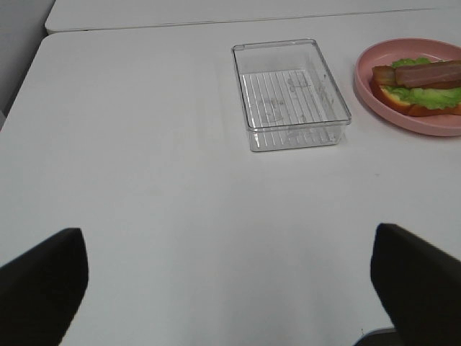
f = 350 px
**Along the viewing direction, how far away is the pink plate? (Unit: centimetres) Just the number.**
59.7

